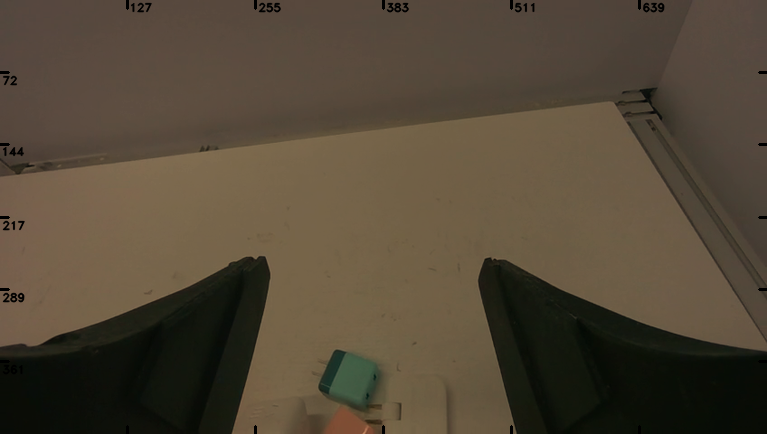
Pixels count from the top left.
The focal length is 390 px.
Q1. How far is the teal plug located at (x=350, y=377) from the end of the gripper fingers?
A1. Roughly 24.7 centimeters

